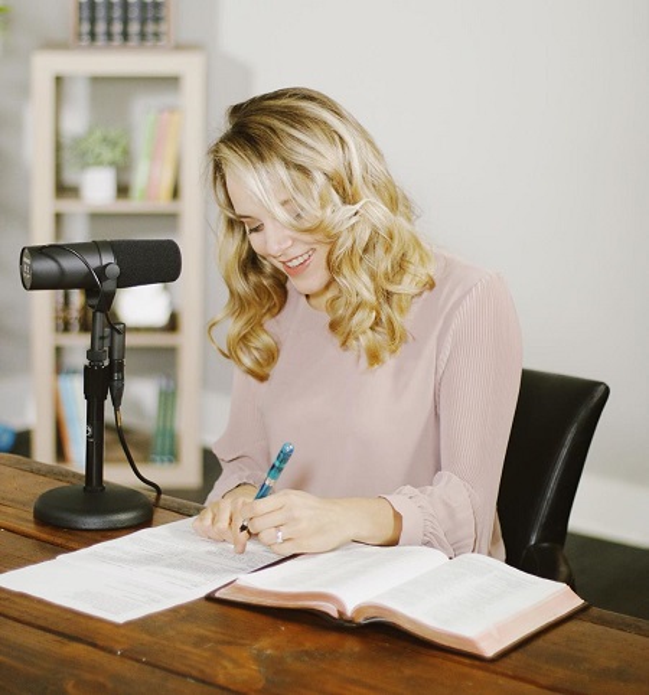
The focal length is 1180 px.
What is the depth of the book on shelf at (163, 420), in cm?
427.0
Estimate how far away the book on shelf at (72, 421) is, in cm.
420.7
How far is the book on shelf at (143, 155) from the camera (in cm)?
413.7
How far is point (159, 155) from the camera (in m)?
4.117
